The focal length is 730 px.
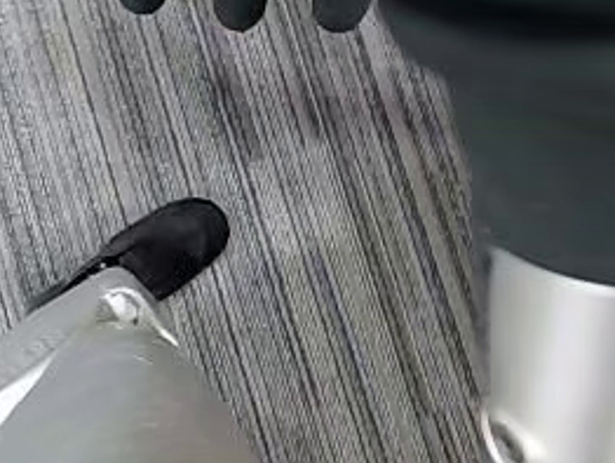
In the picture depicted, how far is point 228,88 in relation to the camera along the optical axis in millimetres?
607

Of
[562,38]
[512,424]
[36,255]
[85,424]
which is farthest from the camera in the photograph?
[36,255]

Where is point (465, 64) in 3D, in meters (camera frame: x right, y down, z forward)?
(0.013, -0.014, 0.064)

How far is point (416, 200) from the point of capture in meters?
0.649

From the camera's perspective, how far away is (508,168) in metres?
0.069

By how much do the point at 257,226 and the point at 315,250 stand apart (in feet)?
0.175

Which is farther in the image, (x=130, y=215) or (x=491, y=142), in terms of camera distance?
(x=130, y=215)

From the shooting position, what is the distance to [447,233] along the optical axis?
656mm

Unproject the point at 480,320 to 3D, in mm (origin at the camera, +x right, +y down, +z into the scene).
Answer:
(143, 74, 662)

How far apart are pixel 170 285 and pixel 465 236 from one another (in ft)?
0.854

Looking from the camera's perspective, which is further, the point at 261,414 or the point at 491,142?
the point at 261,414

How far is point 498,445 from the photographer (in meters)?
0.093

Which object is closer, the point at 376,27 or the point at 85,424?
the point at 85,424

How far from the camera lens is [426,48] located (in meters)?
0.067

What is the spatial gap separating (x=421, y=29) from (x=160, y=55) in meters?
0.558

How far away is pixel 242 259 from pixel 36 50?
0.243m

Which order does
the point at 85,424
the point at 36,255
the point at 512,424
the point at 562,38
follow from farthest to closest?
the point at 36,255, the point at 85,424, the point at 512,424, the point at 562,38

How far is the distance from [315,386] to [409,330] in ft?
0.306

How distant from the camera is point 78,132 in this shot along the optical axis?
0.576 meters

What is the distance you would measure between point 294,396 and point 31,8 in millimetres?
386

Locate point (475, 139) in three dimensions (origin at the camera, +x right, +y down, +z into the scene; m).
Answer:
(0.015, -0.009, 0.071)

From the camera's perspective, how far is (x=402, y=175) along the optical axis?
646 millimetres

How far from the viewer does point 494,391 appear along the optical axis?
91mm
